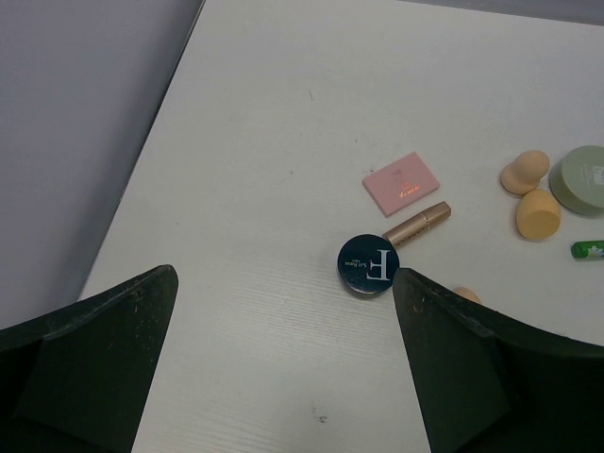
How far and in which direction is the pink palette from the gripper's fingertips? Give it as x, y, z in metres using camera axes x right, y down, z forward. (0.124, -0.073, 0.273)
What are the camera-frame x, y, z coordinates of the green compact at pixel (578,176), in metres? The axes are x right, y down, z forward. (0.301, -0.060, 0.391)
